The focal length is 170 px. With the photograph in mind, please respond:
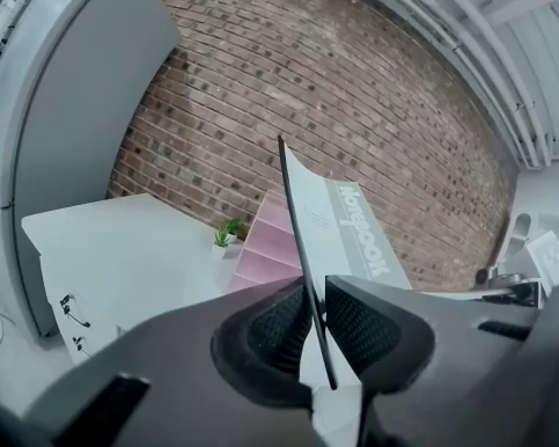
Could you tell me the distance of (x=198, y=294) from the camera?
0.439 m

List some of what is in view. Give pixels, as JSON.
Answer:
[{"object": "notebook", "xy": [340, 217]}]

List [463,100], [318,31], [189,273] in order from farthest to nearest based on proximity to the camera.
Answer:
[463,100]
[318,31]
[189,273]

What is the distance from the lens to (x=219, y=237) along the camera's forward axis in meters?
0.605

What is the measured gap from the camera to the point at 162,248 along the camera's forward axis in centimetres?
51.9

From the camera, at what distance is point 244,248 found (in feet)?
1.388

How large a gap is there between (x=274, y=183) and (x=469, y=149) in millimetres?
1479

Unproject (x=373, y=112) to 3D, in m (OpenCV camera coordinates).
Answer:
(0.470, -0.565, 0.696)

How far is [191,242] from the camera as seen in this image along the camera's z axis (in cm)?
62.9

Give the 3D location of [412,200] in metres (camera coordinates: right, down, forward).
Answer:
(0.783, -0.111, 0.844)

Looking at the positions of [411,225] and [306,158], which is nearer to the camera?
[306,158]

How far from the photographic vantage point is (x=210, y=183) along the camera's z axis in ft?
2.520

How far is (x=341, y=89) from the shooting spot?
66.1cm

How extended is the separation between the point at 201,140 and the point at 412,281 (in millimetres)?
1539

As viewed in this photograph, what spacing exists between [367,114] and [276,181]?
58.5cm

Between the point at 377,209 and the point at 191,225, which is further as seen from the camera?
the point at 377,209

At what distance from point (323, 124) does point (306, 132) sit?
0.096m

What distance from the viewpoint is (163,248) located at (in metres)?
0.522
